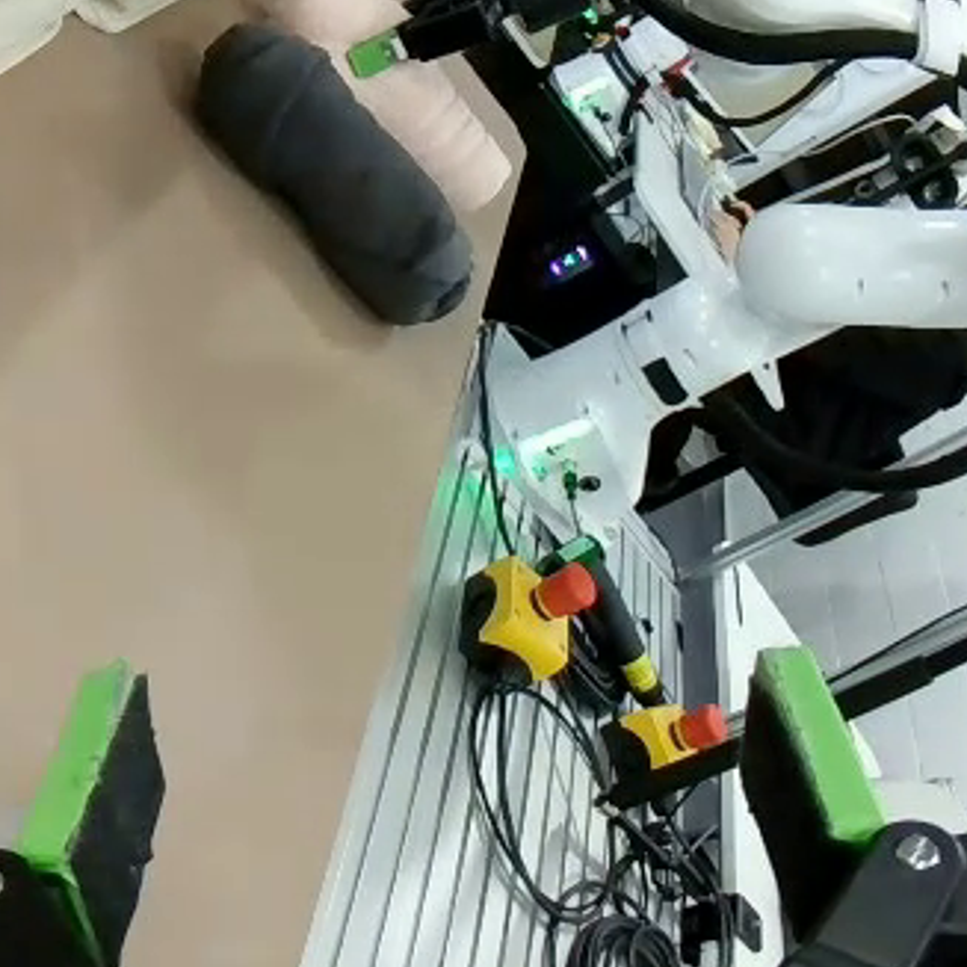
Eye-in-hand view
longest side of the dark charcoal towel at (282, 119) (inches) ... 8.4
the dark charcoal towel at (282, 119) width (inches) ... 2.8
